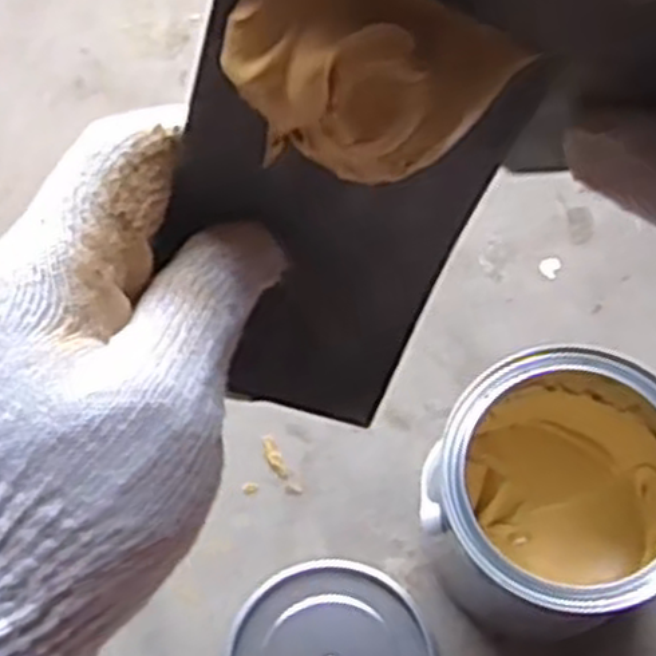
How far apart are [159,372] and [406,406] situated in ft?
1.724

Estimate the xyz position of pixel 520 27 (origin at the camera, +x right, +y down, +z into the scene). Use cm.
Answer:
(3.9, -6.1, 20.7)

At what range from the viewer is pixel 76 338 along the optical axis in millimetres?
228

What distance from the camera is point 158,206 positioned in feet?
0.800

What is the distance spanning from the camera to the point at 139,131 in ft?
0.785

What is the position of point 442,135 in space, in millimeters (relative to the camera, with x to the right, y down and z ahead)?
(24, -40, 212)

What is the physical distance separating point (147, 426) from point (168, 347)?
0.81 inches

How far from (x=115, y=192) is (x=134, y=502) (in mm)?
72

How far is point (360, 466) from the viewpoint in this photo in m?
0.723

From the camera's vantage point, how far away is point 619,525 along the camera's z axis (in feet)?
2.282

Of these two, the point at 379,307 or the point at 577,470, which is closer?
the point at 379,307

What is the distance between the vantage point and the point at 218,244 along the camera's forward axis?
255mm

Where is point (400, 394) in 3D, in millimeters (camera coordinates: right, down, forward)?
(54, 50, 740)

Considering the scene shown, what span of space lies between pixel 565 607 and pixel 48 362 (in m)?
0.403

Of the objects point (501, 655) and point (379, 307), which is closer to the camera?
point (379, 307)

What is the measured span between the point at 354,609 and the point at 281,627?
2.04 inches

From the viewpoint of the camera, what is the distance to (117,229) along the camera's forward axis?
23.7 cm

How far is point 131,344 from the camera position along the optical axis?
230 millimetres

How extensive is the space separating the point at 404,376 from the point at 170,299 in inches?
20.08

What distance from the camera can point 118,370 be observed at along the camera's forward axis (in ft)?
0.730
